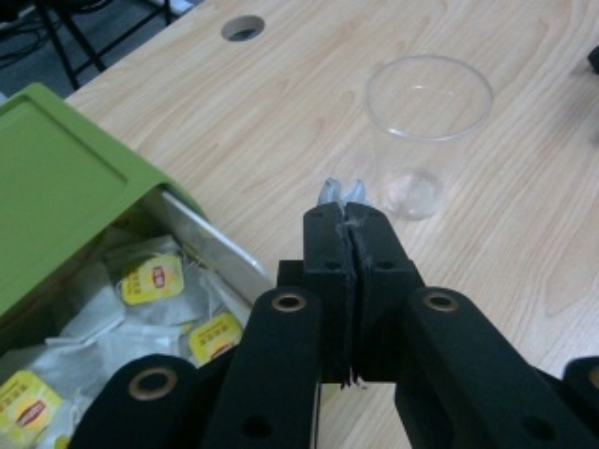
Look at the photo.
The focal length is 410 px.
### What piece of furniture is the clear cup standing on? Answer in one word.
Table

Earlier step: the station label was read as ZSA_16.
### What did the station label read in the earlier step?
The station label read ZSA_16.

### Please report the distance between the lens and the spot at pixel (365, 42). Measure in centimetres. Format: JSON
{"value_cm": 41.0}

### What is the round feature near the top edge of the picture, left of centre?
It is a round hole in the wooden tabletop.

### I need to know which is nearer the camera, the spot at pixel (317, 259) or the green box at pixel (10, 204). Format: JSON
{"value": "spot at pixel (317, 259)"}

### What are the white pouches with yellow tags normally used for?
Making tea

